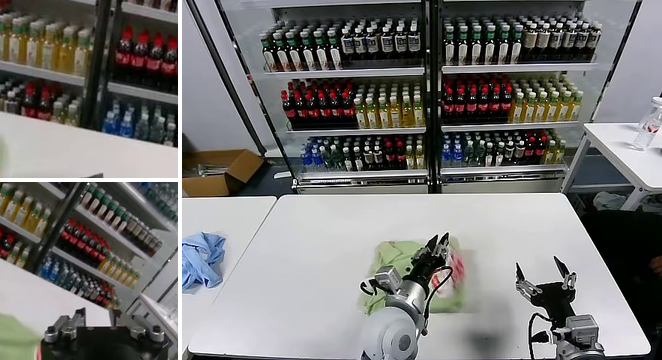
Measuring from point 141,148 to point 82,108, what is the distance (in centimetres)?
74.6

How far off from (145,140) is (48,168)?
97.3 cm

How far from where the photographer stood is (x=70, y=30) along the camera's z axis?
1.395 m

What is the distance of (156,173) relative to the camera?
0.521 metres

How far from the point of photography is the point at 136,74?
4.496 feet

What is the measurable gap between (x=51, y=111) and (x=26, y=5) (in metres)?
0.580

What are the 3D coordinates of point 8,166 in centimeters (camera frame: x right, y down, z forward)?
(-12.6, 12.6, 49.8)

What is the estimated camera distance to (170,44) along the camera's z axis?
1321 mm

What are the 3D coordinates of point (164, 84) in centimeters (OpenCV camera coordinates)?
(35.5, -2.5, 135.3)

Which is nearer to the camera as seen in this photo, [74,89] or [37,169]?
[37,169]

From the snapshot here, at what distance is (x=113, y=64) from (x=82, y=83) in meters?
0.165

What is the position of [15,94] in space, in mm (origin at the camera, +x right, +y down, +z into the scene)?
(-340, 32, 1518)

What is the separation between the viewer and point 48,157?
53.7cm

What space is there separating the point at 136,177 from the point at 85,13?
1252 millimetres

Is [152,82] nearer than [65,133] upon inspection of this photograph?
No

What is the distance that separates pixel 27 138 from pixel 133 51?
2.820ft

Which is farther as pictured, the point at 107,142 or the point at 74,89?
the point at 74,89

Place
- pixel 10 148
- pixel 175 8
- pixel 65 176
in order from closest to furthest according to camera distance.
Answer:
pixel 65 176 → pixel 10 148 → pixel 175 8

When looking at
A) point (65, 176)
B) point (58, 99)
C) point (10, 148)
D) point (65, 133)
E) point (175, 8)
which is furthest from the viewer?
point (58, 99)

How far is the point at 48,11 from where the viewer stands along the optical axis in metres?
1.643

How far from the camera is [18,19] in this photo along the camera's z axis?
1.422 meters

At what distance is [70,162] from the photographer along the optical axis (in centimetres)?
52.7

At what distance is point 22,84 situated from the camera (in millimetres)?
1657
